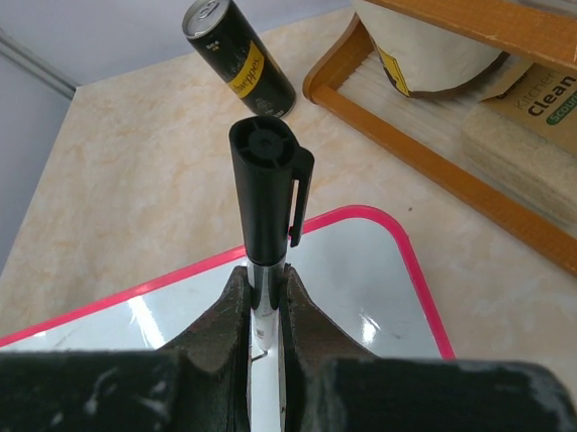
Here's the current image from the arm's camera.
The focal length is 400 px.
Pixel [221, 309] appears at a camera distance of 102 mm.
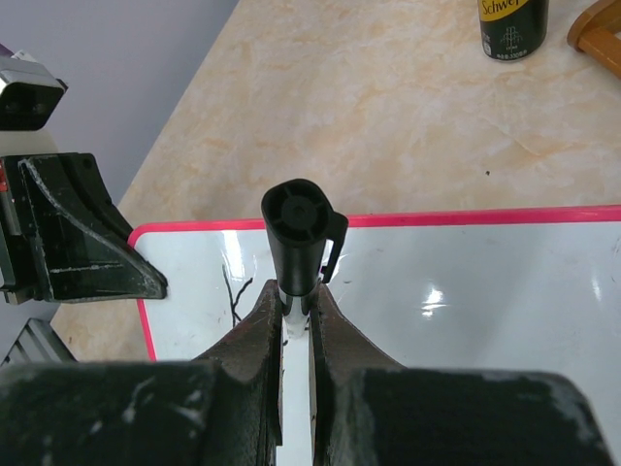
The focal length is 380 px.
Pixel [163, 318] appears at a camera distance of 265 mm.
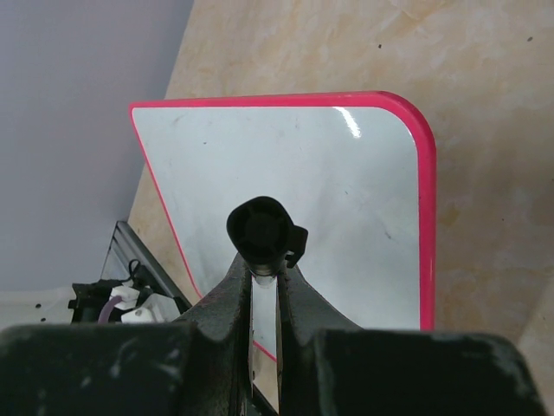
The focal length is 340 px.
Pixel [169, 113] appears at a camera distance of 317 mm.
